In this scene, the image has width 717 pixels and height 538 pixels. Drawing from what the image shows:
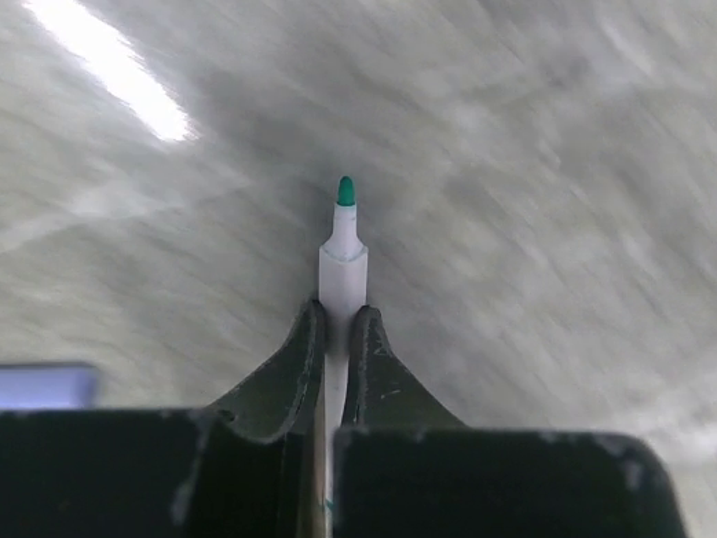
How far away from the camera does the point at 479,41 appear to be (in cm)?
12.6

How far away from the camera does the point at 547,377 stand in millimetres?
178

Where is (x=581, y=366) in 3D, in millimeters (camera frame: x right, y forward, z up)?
(74, 178, -32)

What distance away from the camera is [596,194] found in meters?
0.149

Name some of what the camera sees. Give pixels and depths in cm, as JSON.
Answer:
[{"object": "green-tipped pen", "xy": [341, 252], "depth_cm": 13.7}]

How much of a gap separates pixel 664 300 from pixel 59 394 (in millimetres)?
181

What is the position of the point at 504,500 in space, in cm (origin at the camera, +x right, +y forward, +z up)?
(0.8, 3.1, -1.3)

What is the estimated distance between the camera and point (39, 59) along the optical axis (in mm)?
116

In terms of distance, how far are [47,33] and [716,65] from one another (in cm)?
16.2

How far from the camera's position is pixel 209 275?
0.145 metres

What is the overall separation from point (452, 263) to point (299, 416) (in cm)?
8.7

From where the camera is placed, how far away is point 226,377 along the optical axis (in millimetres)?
161

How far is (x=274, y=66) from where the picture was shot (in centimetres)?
12.3

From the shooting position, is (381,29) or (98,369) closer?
(381,29)

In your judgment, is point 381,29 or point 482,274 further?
point 482,274

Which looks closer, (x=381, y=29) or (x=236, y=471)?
(x=236, y=471)

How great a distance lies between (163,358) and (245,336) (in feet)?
0.080

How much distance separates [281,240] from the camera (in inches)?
5.63
